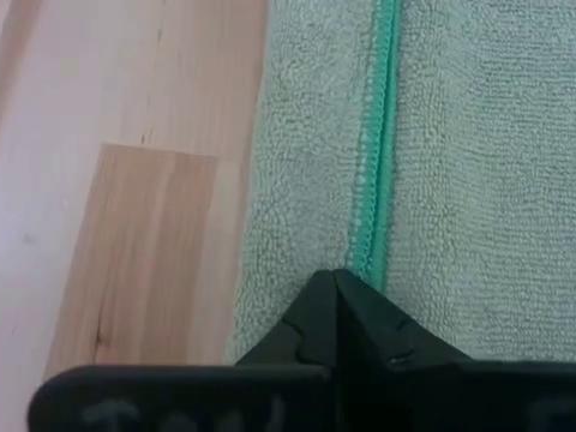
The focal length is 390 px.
[request] how far is the spot at pixel (53, 191) from the spot at pixel (97, 243) in real life
Use cm. Digits only.
[reply] 2.0
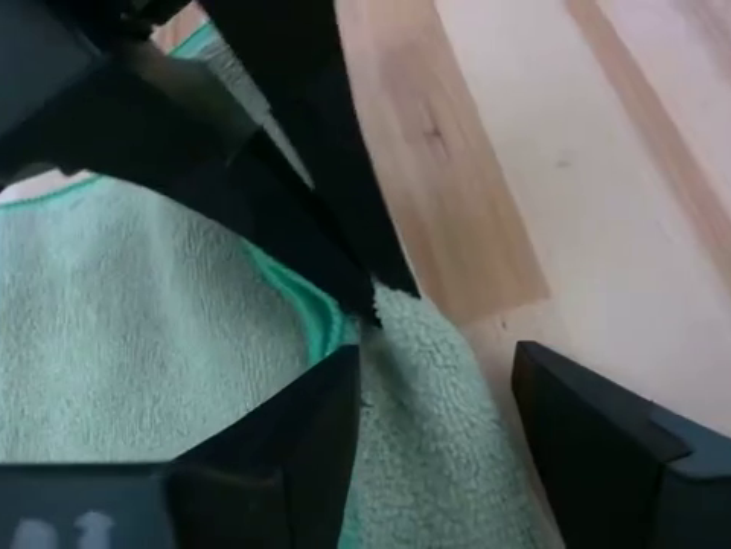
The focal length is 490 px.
[request] how far is the spot at pixel (466, 487) from the spot at pixel (520, 494) in real life
Use cm. Digits only.
[reply] 1.1
